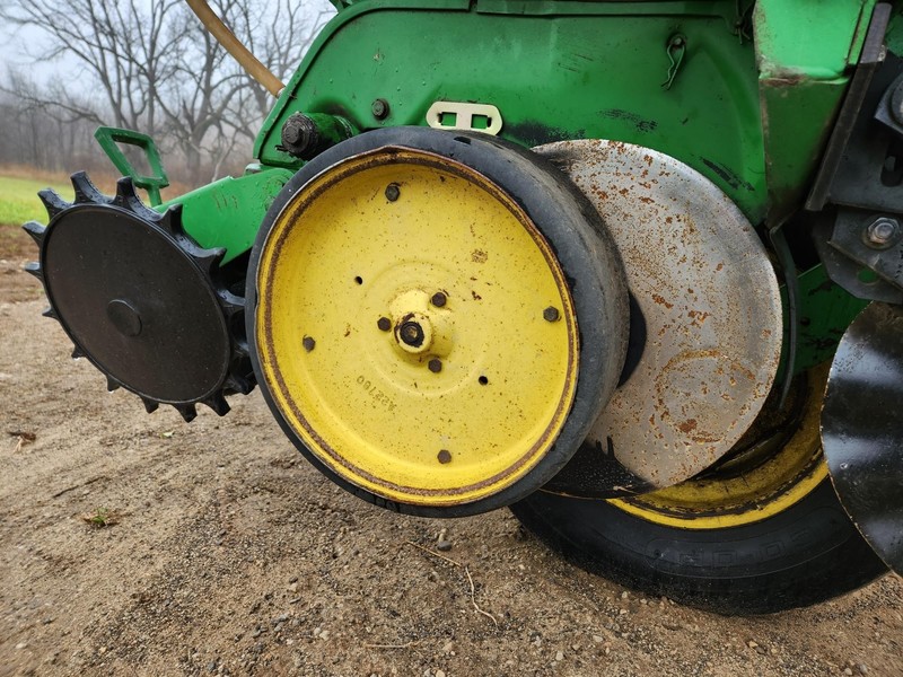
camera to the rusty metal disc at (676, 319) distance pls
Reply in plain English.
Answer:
The z-distance from the camera to the rusty metal disc at (676, 319) is 846 mm.
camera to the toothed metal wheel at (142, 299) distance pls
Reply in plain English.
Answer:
The z-distance from the camera to the toothed metal wheel at (142, 299) is 1042 mm.
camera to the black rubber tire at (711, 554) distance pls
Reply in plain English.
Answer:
The z-distance from the camera to the black rubber tire at (711, 554) is 1004 mm.
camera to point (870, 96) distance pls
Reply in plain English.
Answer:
The z-distance from the camera to point (870, 96) is 701 mm.
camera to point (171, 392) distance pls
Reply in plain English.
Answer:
The z-distance from the camera to point (171, 392) is 1095 mm.
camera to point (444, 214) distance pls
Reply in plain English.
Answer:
The z-distance from the camera to point (444, 214) is 835 mm.
